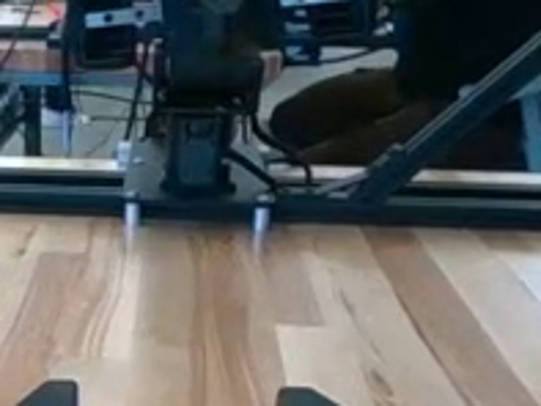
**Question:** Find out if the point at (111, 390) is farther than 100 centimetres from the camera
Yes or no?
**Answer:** No

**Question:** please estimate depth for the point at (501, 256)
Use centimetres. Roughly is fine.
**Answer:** About 72 centimetres

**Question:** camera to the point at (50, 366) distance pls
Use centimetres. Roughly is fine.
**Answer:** About 49 centimetres

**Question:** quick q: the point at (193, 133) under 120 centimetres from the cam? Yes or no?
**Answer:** Yes

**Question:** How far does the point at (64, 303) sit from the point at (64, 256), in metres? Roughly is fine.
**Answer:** About 0.08 metres

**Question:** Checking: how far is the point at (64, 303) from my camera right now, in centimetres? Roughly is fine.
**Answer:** About 57 centimetres

